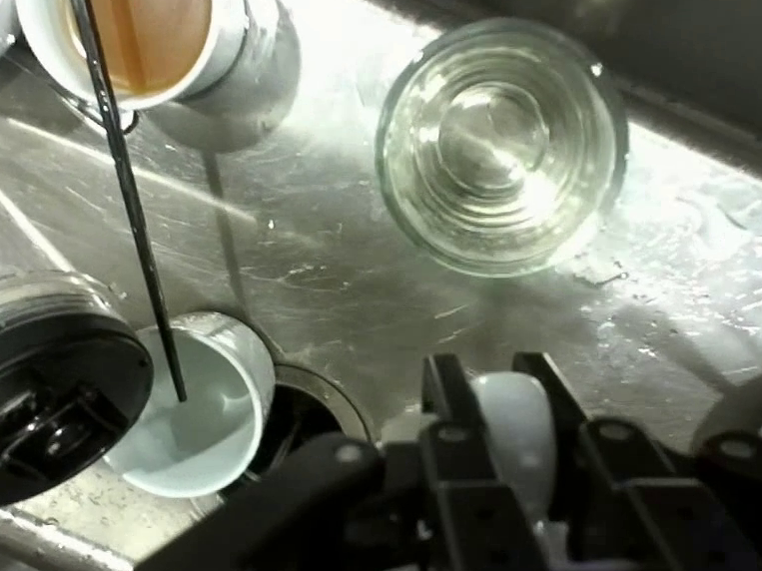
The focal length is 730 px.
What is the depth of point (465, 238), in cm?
28.7
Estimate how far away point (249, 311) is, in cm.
41.1
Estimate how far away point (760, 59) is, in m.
0.333
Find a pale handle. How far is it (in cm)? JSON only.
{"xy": [517, 427], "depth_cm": 14.0}
